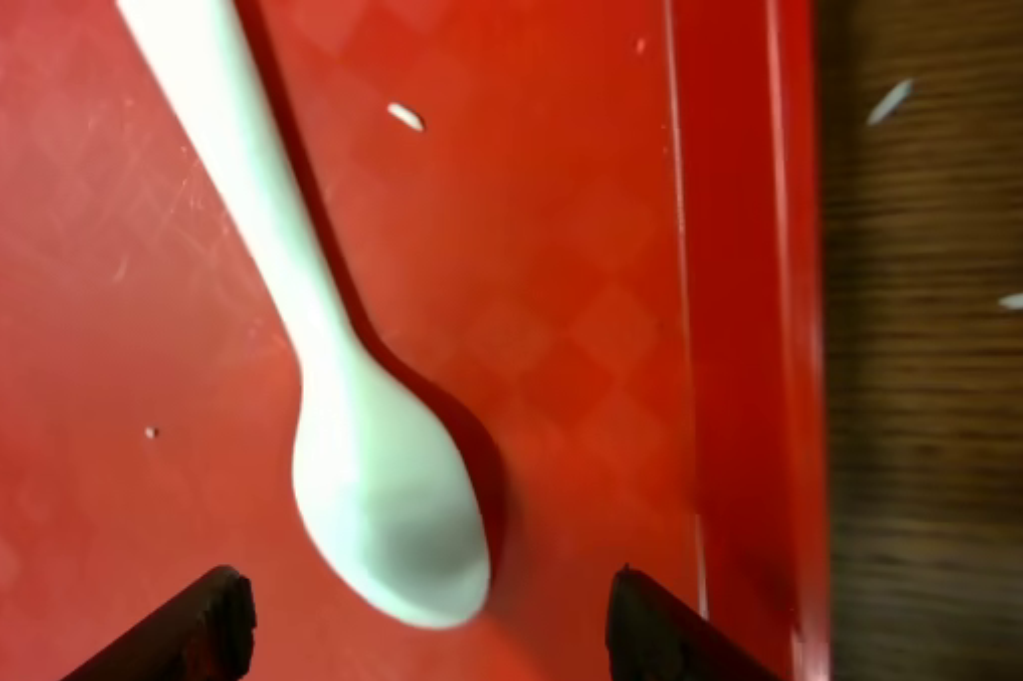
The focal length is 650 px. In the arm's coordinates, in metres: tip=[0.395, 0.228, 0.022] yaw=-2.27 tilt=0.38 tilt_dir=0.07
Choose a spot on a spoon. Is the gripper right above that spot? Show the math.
Spoon: pixel (342, 434)
Spot straight below the gripper: (461, 532)
Offset right in the image: about -0.022 m
Offset up in the image: about 0.017 m
Image right, in the arm's axes = (cos(yaw), sin(yaw)) = (cos(-2.27), sin(-2.27)) = (-0.644, -0.765)
Image up, in the arm's axes = (-sin(yaw), cos(yaw)) = (0.765, -0.644)
Move = offset right * image right + offset up * image up = -0.022 * (-0.644, -0.765) + 0.017 * (0.765, -0.644) = (0.027, 0.006) m
Goal = tip + move = (0.395, 0.228) + (0.027, 0.006) = (0.422, 0.234) m
Distance to move = sqrt(0.027^2 + 0.006^2) = 0.028 m
Lined up (within 0.02 m)? 0.028 >= 0.02, so no
